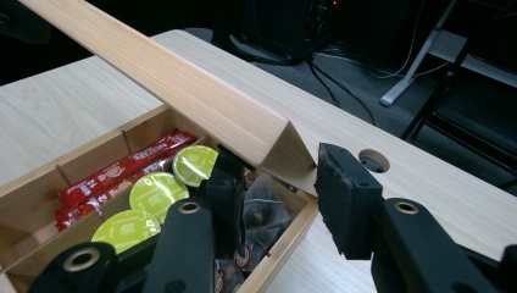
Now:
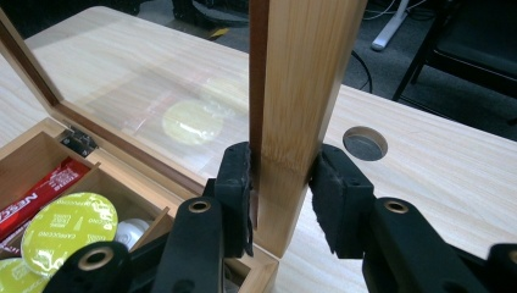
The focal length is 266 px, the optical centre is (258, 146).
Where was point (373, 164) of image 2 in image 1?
[378, 175]
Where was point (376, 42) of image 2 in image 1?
[384, 98]
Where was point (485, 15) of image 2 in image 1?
[478, 92]
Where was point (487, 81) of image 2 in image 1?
[474, 145]
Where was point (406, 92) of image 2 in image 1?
hidden
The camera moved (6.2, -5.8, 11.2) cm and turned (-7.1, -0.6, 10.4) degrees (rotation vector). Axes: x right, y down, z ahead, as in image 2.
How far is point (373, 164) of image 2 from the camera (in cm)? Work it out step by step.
Same point in image 1: (378, 175)
Lens distortion: small
Corrected for the turn = (378, 175) rotated by (7.1, 0.6, -10.4) degrees = (382, 120)
Disparity in y = 120 - 164 = -44 px
Pixels from centre = 120 - 146 = -26 px
Depth = (focal length × move down - pixels from centre × move ahead) / disparity = (266 × (-5.8) - (-26) × 11.2) / (-44) = (-1542.8 - (-291.2)) / (-44) = -1251.6 / (-44) = 28.4 cm
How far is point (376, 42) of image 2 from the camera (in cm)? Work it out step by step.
Same point in image 1: (384, 98)
Lens distortion: small
Corrected for the turn = (384, 98) rotated by (7.1, 0.6, -10.4) degrees = (378, 39)
Disparity in y = 39 - 42 = -3 px, too small to triangulate
Depth ≈ 147.4 cm
